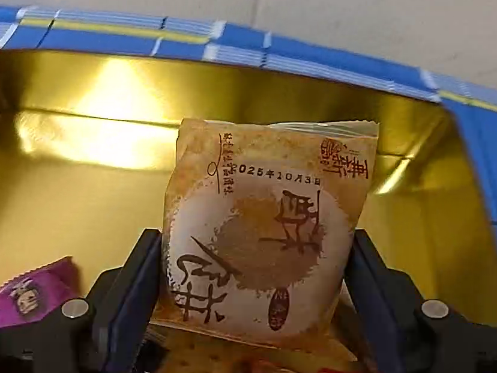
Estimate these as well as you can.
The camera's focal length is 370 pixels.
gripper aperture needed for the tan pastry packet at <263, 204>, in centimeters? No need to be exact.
5
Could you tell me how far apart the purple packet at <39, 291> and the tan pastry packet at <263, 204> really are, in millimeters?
101
